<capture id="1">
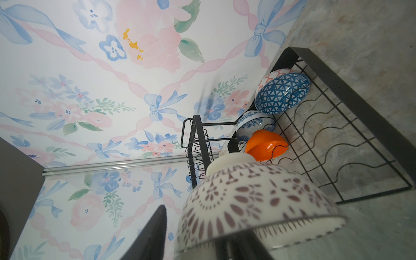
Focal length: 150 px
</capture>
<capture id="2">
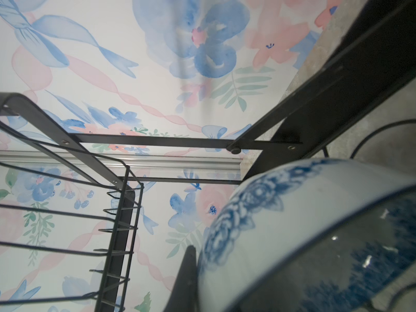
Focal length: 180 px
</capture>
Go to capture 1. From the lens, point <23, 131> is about 546 millimeters away.
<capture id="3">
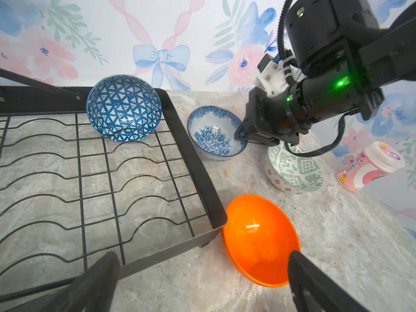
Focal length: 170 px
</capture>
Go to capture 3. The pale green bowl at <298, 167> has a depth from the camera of 398 millimeters.
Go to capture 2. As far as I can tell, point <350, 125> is 123 millimeters from the camera.
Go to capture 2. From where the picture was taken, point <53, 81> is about 297 millimeters away.
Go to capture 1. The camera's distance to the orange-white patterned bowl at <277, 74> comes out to 308 millimeters.
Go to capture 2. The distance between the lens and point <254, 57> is 248 millimeters.
